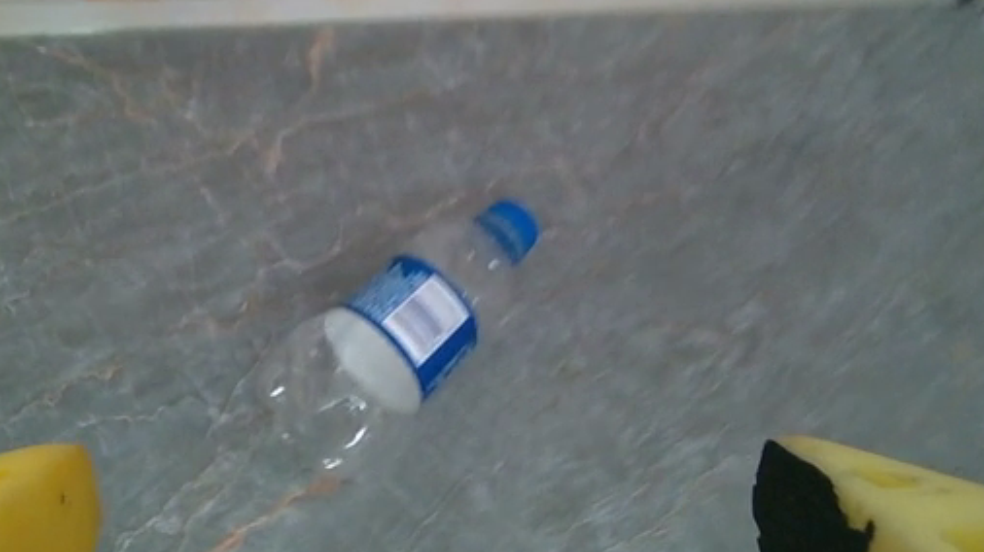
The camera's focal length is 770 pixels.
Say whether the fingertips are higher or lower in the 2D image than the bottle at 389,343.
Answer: lower
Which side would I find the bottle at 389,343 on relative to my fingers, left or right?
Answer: left
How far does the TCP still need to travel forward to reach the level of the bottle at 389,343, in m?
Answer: 0.186 m
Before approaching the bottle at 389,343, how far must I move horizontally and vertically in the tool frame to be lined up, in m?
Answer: 0.012 m to the left, then 0.117 m down
